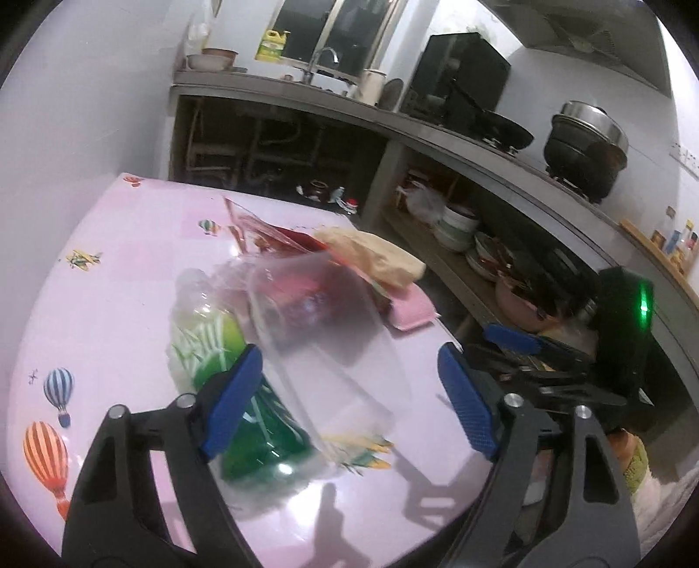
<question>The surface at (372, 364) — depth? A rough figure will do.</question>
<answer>30 cm</answer>
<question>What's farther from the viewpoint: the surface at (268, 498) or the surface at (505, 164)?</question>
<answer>the surface at (505, 164)</answer>
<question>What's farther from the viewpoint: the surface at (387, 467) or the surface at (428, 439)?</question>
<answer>the surface at (428, 439)</answer>
